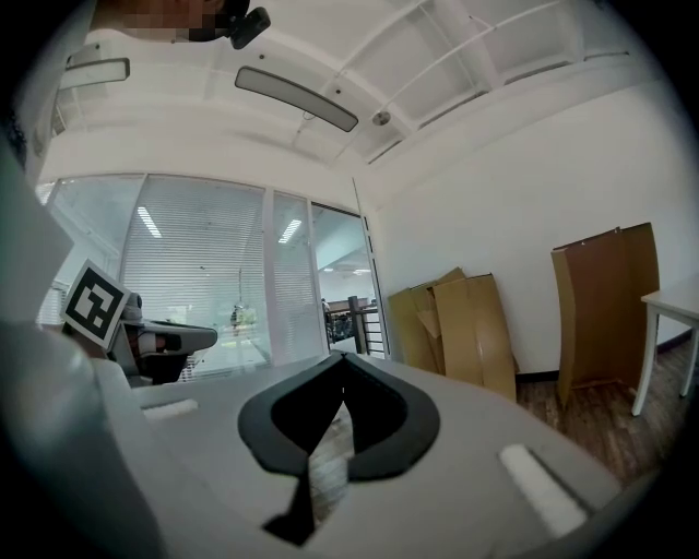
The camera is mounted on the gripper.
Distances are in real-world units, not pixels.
As the crow flies, point <237, 250> to point <439, 193> is 2.1 m.
The range from the camera to point <391, 171> is 2.2 m.
A string stretched from point <462, 334> to point <463, 179> would measure 1.5 m.
